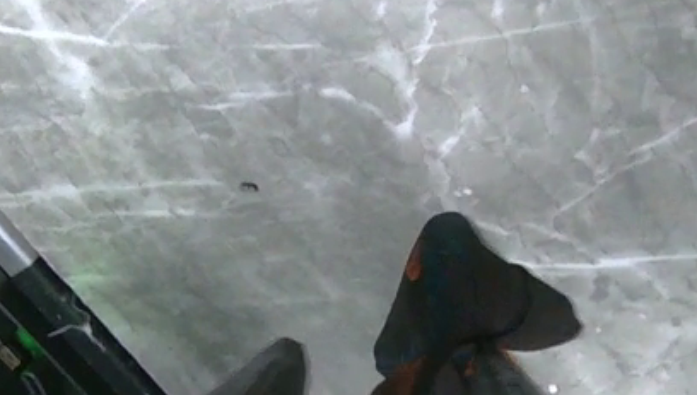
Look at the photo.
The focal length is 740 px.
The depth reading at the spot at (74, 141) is 8.2 inches.
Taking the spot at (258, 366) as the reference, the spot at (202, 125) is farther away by 2.9 inches.
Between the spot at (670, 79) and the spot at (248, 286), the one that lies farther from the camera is the spot at (248, 286).
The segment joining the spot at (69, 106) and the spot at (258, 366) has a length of 4.4 inches.
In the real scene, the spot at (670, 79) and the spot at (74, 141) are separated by 6.1 inches, point to point.
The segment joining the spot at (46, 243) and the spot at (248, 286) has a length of 2.4 inches.
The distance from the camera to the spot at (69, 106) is 8.0 inches.
